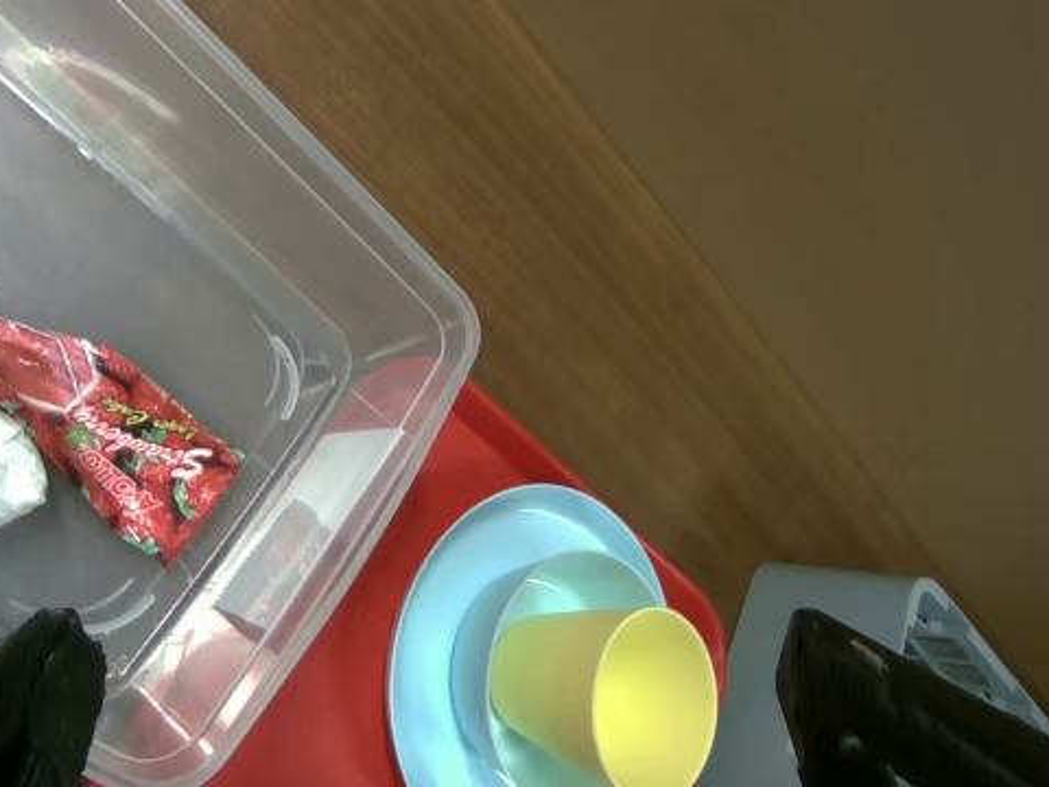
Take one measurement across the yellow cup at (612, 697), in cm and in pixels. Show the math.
Real size ≈ 9.7 cm
Endpoints: (492, 697), (715, 697)
Size in pixels = 715 − 492 = 223 px
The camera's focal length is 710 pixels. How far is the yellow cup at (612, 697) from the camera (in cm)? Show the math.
Depth = focal length × real size ÷ size in pixels = 710 × 9.7 ÷ 223 = 30.9 cm
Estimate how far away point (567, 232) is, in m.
0.452
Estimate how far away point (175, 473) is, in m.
0.279
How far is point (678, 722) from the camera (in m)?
0.307
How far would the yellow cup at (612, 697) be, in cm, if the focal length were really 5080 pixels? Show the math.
Depth = focal length × real size ÷ size in pixels = 5080 × 9.7 ÷ 223 = 221.0 cm
